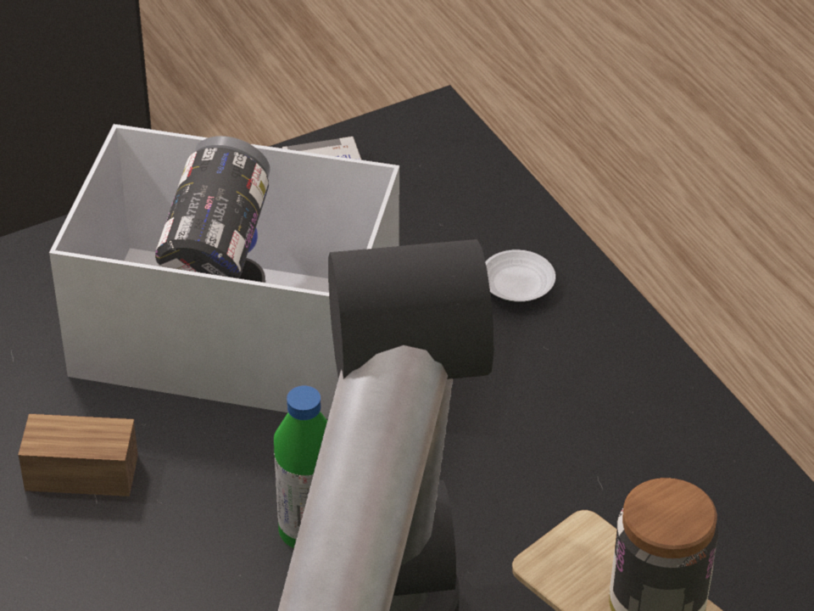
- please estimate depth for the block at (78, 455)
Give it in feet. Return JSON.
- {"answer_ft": 6.6}
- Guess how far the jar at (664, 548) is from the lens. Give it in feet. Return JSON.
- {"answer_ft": 5.2}
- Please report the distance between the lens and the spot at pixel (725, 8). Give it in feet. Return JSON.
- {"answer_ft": 13.2}
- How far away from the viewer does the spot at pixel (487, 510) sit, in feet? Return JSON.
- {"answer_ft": 6.7}
